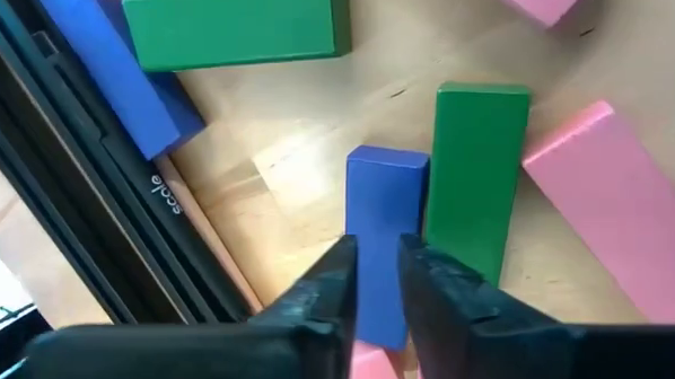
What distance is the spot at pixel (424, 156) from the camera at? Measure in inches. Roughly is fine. 4 in
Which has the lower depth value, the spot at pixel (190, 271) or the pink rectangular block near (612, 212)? the pink rectangular block near (612, 212)
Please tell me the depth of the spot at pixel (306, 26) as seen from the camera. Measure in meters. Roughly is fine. 0.10 m
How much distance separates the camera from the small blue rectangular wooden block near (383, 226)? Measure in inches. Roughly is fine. 5 in
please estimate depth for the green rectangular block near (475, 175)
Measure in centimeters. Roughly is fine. 10 cm
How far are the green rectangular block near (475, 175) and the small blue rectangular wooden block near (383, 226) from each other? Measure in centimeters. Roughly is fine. 3 cm
